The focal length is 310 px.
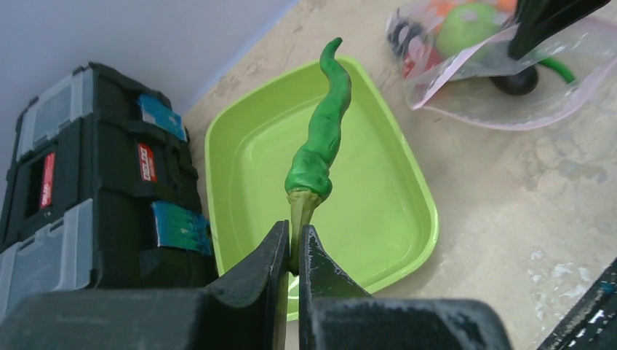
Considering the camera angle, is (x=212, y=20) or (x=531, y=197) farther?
(x=212, y=20)

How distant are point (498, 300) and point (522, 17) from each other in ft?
0.964

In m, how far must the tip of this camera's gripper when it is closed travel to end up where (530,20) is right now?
0.290

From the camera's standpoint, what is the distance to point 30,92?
20.40 inches

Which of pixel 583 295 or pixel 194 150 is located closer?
pixel 583 295

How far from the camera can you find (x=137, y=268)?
33.2 centimetres

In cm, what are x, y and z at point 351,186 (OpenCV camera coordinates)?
(5.9, 1.5, 47.2)

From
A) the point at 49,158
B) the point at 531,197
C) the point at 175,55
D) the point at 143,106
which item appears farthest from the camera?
the point at 175,55

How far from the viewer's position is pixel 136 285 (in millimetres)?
322

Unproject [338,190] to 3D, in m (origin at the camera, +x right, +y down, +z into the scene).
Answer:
(0.039, 0.022, 0.476)

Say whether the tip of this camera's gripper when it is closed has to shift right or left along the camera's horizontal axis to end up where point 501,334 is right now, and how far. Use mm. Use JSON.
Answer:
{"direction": "right", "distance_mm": 26}

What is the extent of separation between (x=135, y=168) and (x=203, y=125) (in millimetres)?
251

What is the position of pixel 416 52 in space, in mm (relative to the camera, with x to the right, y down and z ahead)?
(142, -168, 426)

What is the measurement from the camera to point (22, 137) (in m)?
0.468

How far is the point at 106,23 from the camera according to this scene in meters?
0.527

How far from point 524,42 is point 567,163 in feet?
0.590

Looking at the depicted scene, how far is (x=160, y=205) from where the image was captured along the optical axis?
0.404 meters

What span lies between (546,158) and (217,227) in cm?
44.1

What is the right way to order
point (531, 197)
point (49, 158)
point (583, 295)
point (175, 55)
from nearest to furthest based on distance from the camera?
point (583, 295) < point (531, 197) < point (49, 158) < point (175, 55)

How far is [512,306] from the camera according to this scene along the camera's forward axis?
1.131ft

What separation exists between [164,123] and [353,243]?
362 mm

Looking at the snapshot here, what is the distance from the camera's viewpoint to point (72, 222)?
34.4cm

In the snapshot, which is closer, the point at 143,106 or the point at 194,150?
the point at 143,106

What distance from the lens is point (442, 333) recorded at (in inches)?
1.19

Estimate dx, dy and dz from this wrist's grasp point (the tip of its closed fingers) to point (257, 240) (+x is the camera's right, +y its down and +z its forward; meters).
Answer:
(-0.079, 0.075, 0.339)

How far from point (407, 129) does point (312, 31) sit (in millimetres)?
321

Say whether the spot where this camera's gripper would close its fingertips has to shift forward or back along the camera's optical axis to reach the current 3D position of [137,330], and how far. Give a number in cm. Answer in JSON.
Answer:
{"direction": "back", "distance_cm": 11.8}
